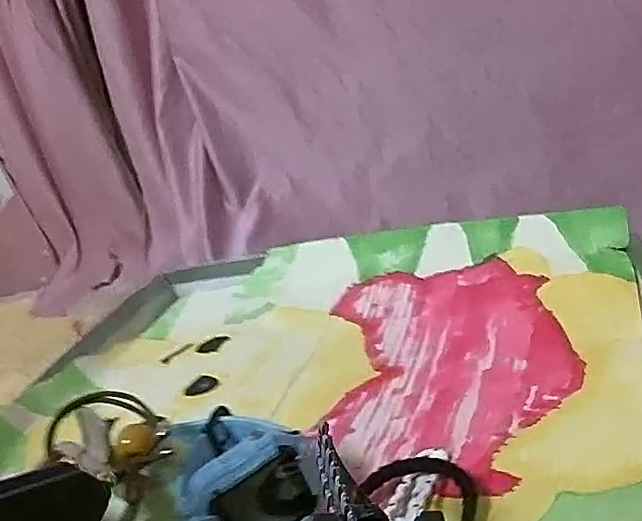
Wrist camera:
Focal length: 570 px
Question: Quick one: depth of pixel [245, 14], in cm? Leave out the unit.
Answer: 95.5

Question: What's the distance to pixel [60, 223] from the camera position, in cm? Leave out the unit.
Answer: 169.9

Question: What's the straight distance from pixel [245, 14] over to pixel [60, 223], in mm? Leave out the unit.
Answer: 1058

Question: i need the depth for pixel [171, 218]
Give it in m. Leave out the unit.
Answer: 1.145

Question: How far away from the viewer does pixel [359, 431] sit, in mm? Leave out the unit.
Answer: 246

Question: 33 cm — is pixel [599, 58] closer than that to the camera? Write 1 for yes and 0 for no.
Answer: 0

